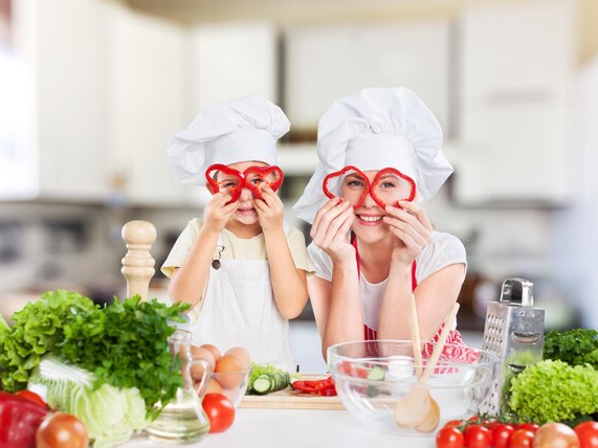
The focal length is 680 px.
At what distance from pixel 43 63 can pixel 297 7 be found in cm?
162

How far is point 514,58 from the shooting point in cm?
319

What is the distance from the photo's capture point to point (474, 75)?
323 centimetres

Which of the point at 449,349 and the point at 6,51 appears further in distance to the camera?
the point at 6,51

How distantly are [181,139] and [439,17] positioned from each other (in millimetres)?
2991

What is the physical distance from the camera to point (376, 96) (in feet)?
3.40

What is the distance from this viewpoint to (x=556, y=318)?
3.13 meters

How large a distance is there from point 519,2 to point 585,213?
4.09 feet

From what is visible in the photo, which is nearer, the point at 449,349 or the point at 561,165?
the point at 449,349

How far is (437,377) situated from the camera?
892 mm

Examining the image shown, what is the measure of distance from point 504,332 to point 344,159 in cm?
35

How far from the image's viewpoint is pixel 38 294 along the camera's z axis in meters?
3.03

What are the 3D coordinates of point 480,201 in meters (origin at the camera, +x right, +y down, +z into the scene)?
(0.88, -0.11, 3.31)

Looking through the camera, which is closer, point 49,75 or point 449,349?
point 449,349

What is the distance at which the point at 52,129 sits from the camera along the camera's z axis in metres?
2.88

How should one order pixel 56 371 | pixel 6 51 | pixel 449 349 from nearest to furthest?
pixel 56 371 → pixel 449 349 → pixel 6 51

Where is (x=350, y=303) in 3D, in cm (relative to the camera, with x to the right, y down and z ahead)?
(8, 12, 101)

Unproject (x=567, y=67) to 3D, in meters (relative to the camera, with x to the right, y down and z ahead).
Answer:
(1.24, -0.73, 3.16)

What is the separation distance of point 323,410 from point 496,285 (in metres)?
2.53

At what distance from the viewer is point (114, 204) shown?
3.33m

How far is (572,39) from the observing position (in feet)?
10.4

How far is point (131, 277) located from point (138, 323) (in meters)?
0.18

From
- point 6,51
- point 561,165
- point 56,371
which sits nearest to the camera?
point 56,371
